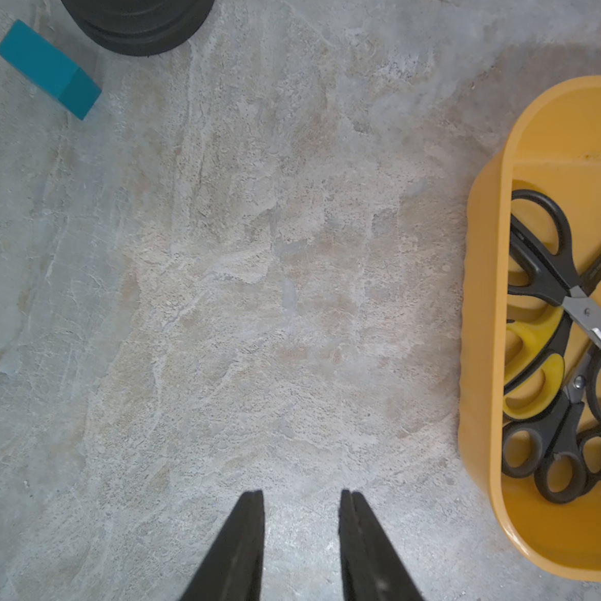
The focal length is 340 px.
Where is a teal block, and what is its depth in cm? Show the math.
Position in the image: (25, 48)
Endpoints: (37, 85), (62, 52)
Size in the image = sqrt((62 - 37)**2 + (85 - 52)**2) = 41 px
Real size ~ 2.5 cm
Depth = focal length * real size / size in the image = 340 * 2.5 / 41 = 20.7 cm
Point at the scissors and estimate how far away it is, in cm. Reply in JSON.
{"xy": [554, 279], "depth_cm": 22.5}
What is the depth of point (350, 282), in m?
0.237
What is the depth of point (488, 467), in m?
0.178
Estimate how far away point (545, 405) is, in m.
0.228
